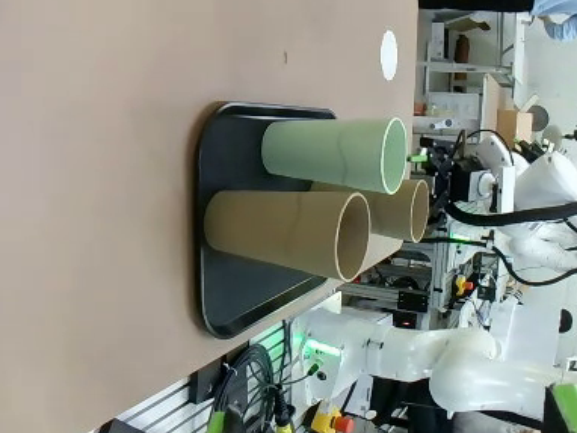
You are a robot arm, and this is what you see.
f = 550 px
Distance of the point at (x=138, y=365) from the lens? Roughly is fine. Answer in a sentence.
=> The point at (x=138, y=365) has a depth from the camera of 20 in.
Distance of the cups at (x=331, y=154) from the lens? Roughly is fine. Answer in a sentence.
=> The cups at (x=331, y=154) has a depth from the camera of 24 in.
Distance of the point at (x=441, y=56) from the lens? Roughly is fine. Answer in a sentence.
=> The point at (x=441, y=56) has a depth from the camera of 156 in.
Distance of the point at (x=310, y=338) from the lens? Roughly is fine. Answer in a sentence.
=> The point at (x=310, y=338) has a depth from the camera of 44 in.
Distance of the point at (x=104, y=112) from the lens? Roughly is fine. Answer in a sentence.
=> The point at (x=104, y=112) has a depth from the camera of 17 in.
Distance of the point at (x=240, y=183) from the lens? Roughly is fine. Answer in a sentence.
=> The point at (x=240, y=183) has a depth from the camera of 25 in.
